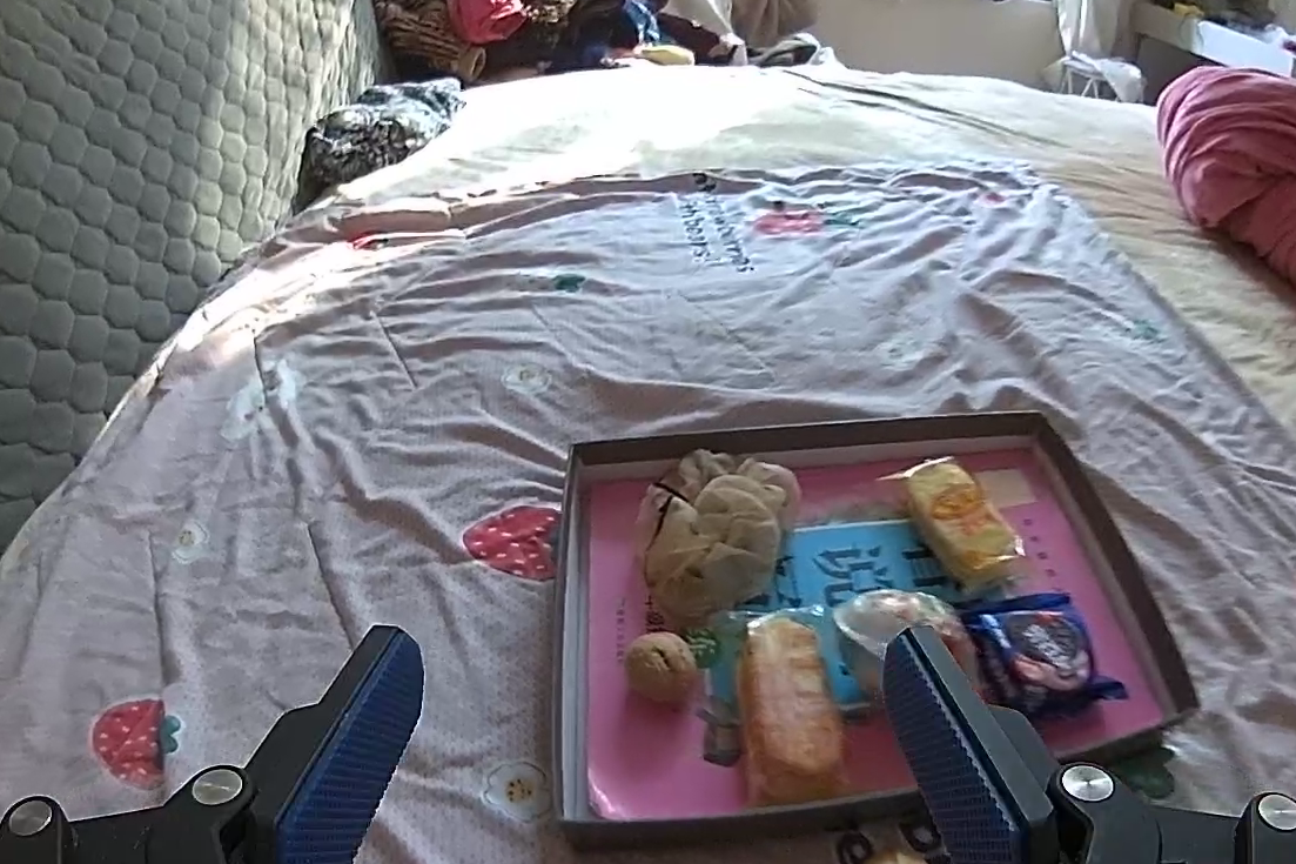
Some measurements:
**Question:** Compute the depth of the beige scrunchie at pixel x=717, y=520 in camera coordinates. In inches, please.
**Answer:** 14.5 in.

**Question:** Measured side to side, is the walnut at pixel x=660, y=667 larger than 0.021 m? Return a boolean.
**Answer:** true

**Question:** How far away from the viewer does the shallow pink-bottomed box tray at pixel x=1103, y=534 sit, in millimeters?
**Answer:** 360 mm, roughly.

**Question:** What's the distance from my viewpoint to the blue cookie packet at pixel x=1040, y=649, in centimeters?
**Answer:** 30.2 cm from the camera.

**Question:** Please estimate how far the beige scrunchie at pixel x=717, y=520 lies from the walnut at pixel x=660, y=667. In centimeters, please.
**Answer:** 8.6 cm or so.

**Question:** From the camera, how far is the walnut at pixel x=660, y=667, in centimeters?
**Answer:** Around 31.5 cm.

